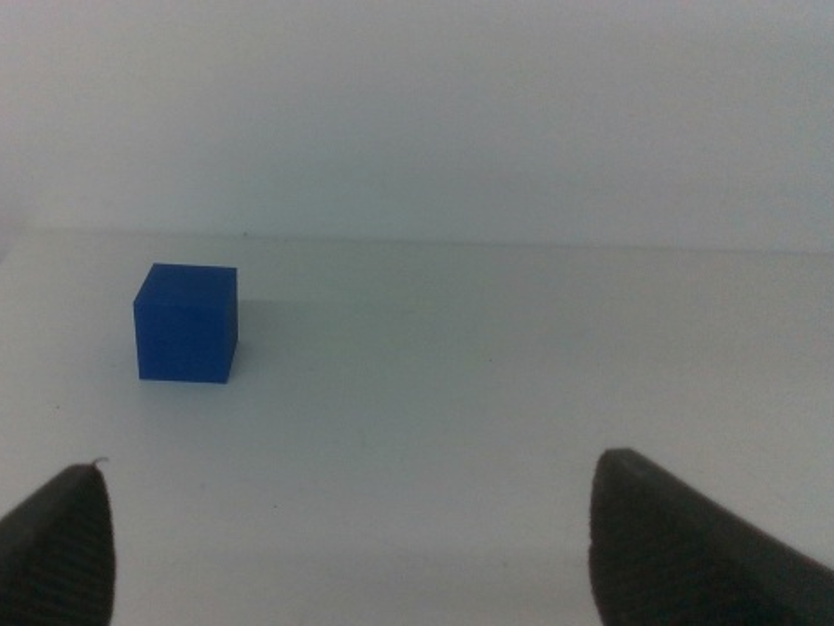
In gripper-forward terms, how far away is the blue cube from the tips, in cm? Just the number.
30.2
